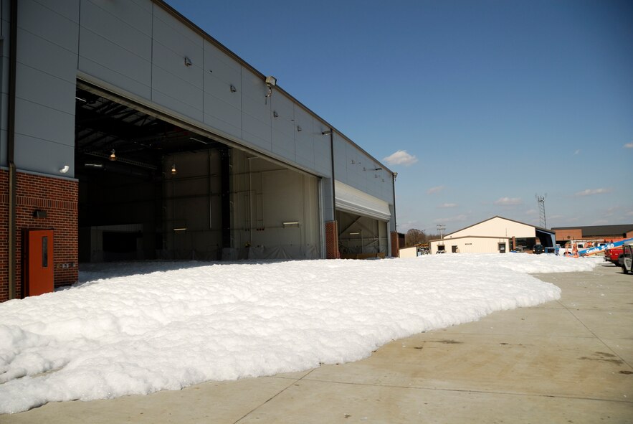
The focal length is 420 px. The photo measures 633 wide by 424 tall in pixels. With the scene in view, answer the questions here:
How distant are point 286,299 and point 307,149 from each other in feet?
58.8

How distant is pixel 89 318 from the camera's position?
291 inches

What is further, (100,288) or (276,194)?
(276,194)

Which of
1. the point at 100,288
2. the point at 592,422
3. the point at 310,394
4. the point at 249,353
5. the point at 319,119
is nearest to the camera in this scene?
the point at 592,422

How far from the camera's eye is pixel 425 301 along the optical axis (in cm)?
978

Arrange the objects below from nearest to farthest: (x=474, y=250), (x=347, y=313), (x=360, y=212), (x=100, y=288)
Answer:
(x=347, y=313), (x=100, y=288), (x=360, y=212), (x=474, y=250)

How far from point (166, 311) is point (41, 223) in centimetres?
466

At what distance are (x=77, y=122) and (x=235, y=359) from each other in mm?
23683

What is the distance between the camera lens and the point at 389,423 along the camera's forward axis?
366 centimetres

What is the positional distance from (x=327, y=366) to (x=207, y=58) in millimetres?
15245

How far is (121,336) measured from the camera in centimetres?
705

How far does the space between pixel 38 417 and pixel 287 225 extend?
86.1ft

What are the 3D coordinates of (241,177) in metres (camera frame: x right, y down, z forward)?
(-5.66, -2.61, 32.06)

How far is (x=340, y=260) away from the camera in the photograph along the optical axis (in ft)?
76.6

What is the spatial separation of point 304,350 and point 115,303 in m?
4.54

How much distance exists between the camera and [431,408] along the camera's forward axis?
3986 millimetres

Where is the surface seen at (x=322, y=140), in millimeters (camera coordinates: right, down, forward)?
(391, -4886, 28797)

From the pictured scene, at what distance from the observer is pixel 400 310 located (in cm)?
877

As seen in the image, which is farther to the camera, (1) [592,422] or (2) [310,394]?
(2) [310,394]

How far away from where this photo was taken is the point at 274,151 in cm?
2272

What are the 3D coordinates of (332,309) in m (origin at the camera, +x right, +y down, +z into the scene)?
(0.32, 1.98, 8.59)

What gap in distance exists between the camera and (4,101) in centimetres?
964

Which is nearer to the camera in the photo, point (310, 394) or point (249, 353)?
point (310, 394)
